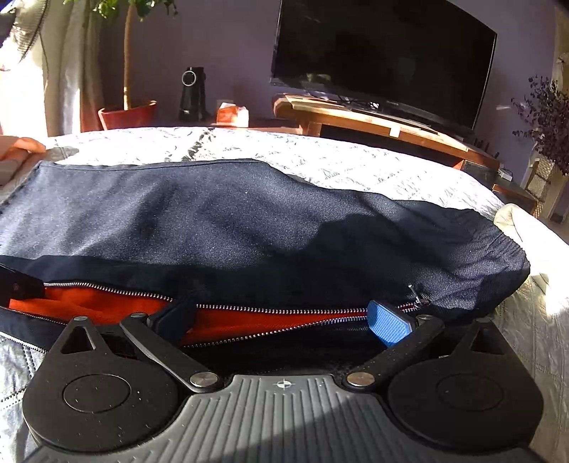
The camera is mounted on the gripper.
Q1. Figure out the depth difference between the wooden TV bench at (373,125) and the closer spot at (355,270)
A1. 707 millimeters

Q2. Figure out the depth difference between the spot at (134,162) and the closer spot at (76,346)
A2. 253 millimeters

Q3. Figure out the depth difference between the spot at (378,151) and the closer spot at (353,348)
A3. 367 millimeters

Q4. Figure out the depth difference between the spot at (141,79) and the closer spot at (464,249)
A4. 745 millimeters

